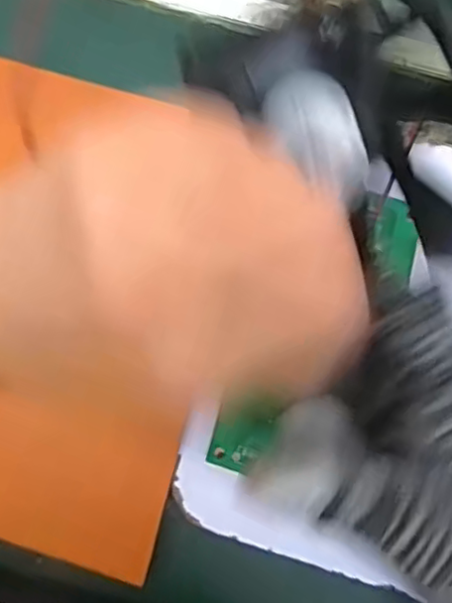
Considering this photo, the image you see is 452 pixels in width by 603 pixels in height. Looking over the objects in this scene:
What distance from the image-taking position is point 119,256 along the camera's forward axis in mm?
128

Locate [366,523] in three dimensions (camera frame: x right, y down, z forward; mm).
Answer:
(38, 60, 192)

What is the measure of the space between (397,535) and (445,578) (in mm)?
15

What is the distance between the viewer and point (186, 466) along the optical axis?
11.09 inches

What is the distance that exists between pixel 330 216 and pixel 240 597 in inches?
10.48

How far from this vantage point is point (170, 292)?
5.08 inches

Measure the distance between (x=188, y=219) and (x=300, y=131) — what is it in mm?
53

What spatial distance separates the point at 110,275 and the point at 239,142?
0.151 feet

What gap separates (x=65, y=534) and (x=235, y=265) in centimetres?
17.6

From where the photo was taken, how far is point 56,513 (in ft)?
0.851

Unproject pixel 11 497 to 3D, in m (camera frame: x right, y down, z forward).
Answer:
(-0.087, 0.077, 0.253)

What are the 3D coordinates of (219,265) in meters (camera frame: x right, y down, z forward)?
(-0.002, -0.008, 0.132)

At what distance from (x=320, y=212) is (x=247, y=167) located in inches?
0.77

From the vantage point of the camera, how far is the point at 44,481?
0.843 ft

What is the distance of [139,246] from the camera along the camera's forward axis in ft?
0.421

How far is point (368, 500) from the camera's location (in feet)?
0.631

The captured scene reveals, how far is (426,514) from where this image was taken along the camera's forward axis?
19.0 cm

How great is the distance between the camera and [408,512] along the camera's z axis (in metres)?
0.191
